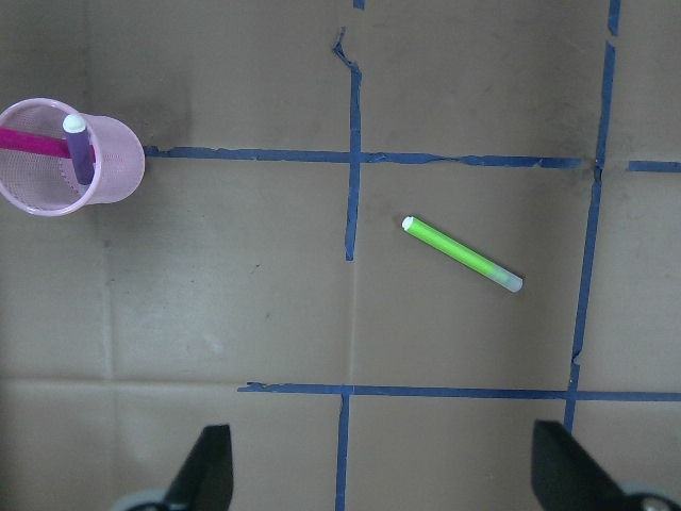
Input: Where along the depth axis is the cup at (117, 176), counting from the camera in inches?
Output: 16.5 inches or so.
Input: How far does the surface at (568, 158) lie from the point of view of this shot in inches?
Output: 18.8 inches or so.
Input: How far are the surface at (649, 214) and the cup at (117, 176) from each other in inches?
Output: 19.7 inches
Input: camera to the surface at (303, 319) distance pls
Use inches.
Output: 19.8 inches from the camera.
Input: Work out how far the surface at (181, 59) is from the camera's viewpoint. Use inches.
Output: The surface at (181, 59) sits about 18.1 inches away.
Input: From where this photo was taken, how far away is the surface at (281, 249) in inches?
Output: I'd say 19.3 inches.
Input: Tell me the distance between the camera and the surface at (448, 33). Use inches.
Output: Estimated at 18.1 inches.
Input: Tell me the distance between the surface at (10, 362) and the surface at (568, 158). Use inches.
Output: It comes to 23.7 inches.
